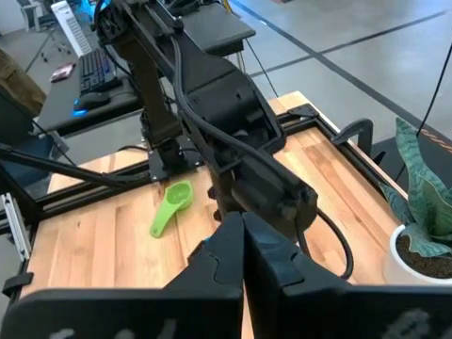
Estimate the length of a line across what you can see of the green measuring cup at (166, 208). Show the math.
True size: about 12.1 cm
Opposite edges: (151, 225), (191, 183)
Size in the image = sqrt((191 - 151)^2 + (225 - 183)^2) = 58 px
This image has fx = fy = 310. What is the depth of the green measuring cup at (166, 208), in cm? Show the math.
Depth = focal length * true size / size in the image = 310 * 12.1 / 58 = 64.7 cm
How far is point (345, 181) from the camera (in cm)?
61.9
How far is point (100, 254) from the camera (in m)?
0.624
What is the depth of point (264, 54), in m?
3.290
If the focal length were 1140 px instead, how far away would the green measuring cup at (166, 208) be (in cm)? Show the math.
Depth = focal length * true size / size in the image = 1140 * 12.1 / 58 = 237.8 cm
